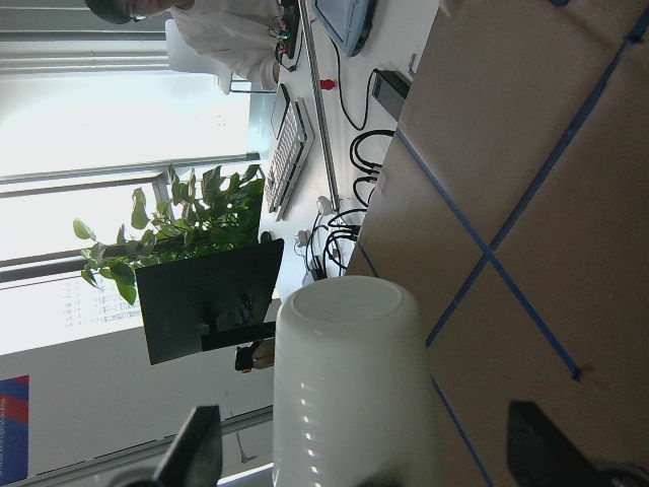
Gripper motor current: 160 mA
(1) Let me know the depth of point [450, 354]. Roughly is fine.
Solution: roughly 64 cm
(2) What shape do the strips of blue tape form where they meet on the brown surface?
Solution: The strips of blue tape form a cross shape.
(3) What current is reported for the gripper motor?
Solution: 160 mA
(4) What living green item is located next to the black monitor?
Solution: Plant
(5) Which of the two, point [311, 161] or point [536, 361], is further from the camera?
Solution: point [311, 161]
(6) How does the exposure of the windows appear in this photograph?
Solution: The windows appear very bright and overexposed.
(7) Relative to the camera, is point [633, 296] farther off than the cup @ [351, 386]? (yes/no)
Solution: yes
